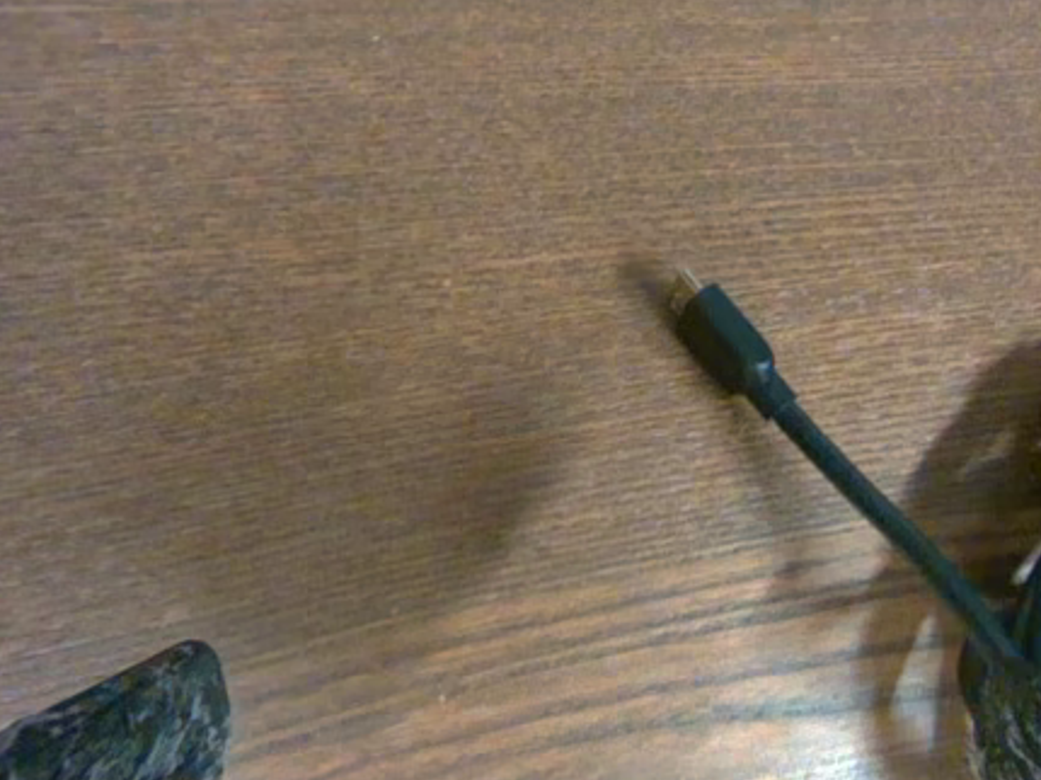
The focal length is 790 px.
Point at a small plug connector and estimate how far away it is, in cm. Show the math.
Pixel: (727, 345)
Opposite edges: (675, 284), (780, 407)
Size in pixels = sqrt((780 - 675)**2 + (407 - 284)**2) = 162 px
Actual size ~ 3.5 cm
Distance from the camera = focal length * actual size / size in pixels = 790 * 3.5 / 162 = 17.1 cm
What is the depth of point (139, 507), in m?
0.145
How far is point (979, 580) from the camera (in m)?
0.168
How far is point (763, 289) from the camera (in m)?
0.171
